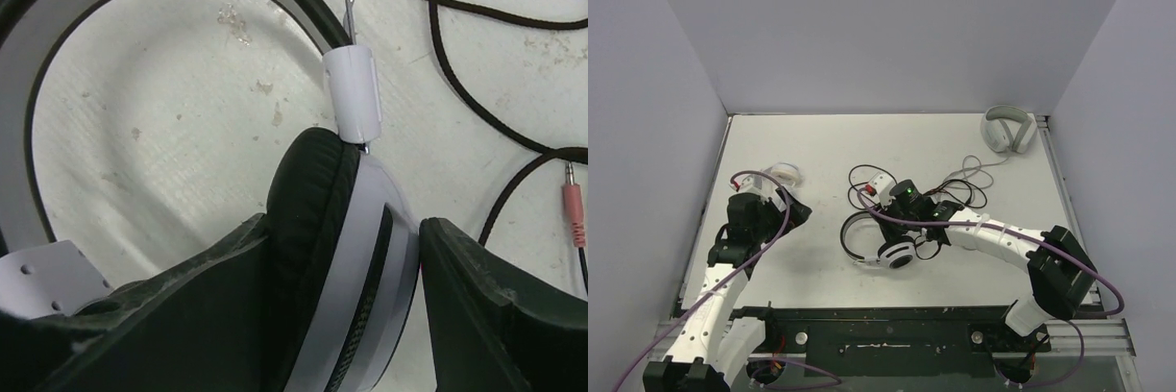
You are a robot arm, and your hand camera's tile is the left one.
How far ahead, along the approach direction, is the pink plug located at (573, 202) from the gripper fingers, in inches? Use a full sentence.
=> The gripper's remaining advance to be level with the pink plug located at (573, 202) is 2.5 in.
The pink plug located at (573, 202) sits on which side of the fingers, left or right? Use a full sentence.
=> The pink plug located at (573, 202) lies to the gripper's right.
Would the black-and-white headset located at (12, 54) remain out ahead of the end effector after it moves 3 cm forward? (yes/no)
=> yes
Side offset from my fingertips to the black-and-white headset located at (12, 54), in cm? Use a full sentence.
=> The left-right offset of the black-and-white headset located at (12, 54) with respect to the end effector is 12.0 cm left.
